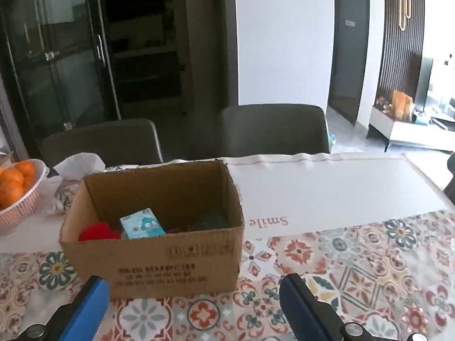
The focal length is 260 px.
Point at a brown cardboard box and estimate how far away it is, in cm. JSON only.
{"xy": [190, 262], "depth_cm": 32.1}
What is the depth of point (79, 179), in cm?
54.5
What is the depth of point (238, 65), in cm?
123.3
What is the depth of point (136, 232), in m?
0.364
